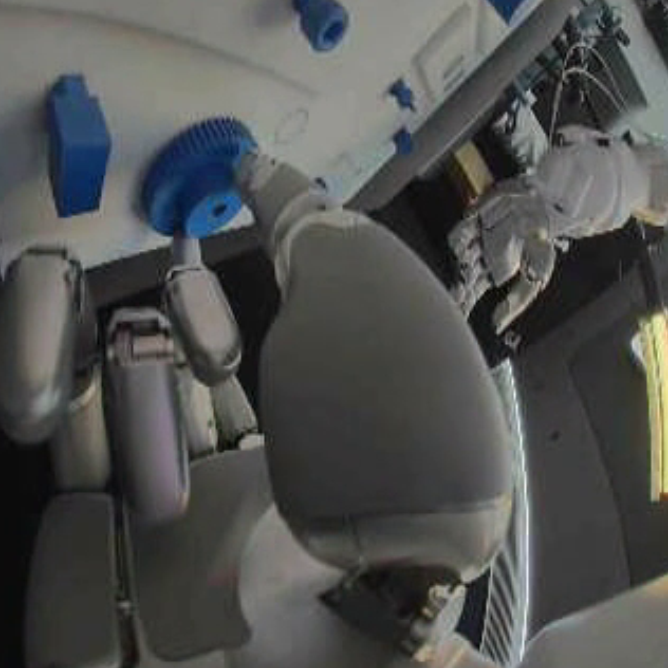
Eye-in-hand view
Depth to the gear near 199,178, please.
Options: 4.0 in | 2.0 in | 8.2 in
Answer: 4.0 in
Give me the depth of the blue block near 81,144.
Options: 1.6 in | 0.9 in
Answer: 1.6 in
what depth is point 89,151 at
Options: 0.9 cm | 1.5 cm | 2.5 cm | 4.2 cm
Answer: 4.2 cm
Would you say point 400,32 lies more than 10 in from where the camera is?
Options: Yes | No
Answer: No
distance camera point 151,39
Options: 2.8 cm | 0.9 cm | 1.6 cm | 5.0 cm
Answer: 5.0 cm
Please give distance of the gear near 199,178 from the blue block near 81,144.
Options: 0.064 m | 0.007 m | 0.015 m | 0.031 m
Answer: 0.064 m
